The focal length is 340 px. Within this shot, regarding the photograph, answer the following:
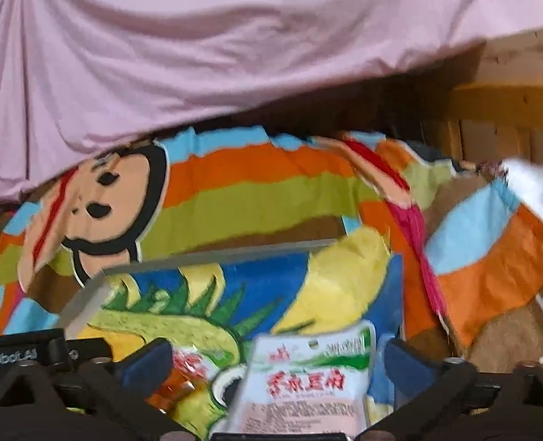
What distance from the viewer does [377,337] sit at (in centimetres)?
21.6

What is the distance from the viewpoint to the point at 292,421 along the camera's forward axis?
180mm

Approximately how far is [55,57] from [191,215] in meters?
0.68

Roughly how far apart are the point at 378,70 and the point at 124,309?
0.47 meters

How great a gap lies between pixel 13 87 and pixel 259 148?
785 millimetres

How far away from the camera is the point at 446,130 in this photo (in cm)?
51.7

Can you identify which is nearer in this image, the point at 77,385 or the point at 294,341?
the point at 77,385

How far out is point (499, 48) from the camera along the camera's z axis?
339 mm

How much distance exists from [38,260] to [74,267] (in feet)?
0.23

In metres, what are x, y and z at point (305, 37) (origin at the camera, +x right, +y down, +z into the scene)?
(0.049, -0.283, 0.468)

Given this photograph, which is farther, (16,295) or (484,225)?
(16,295)

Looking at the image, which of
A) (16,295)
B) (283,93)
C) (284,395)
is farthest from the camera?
(283,93)

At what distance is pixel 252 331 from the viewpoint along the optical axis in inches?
11.04

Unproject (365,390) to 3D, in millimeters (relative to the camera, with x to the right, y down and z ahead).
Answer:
(57, 101, 182)

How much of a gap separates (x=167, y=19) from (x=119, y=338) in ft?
1.79

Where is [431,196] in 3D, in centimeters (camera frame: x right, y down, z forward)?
(17.7, -3.0, 35.0)

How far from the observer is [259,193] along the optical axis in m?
0.42

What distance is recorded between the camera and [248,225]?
1.316 feet

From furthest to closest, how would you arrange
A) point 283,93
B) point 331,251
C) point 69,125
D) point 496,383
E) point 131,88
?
1. point 69,125
2. point 131,88
3. point 283,93
4. point 331,251
5. point 496,383

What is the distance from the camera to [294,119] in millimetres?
603

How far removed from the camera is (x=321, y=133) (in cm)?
61.2

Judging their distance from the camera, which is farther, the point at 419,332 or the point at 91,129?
the point at 91,129

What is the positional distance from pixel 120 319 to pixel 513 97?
523 millimetres
